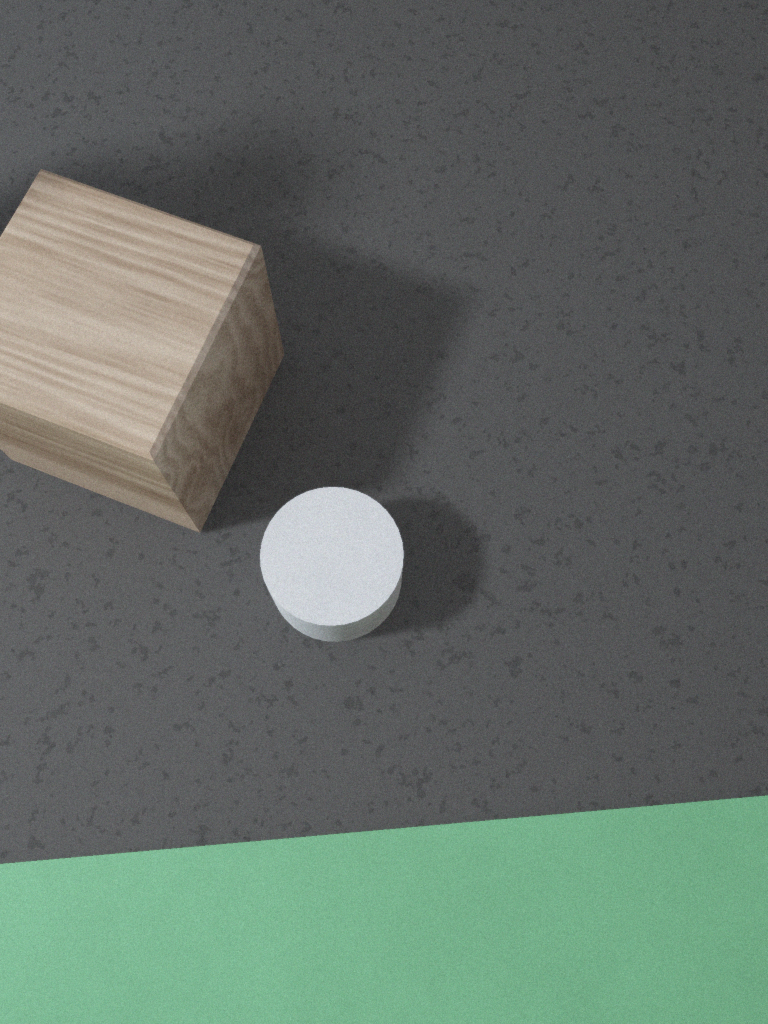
What's the z-distance of the cap at column 333, row 563 from the camera?
A. 24.3 centimetres B. 11.6 centimetres
A
The point at column 274, row 388 is how far from the camera?
A. 28.4 centimetres B. 14.3 centimetres
A
How far does the block at column 130, row 347 lie from the point of view of this shot?
A. 22.1 centimetres B. 65.3 centimetres C. 31.7 centimetres D. 45.5 centimetres
A
Taking the point at column 149, row 676 as the closer one, how much farther is the point at column 232, row 226?
A. 1.1 centimetres B. 2.2 centimetres C. 4.3 centimetres
C
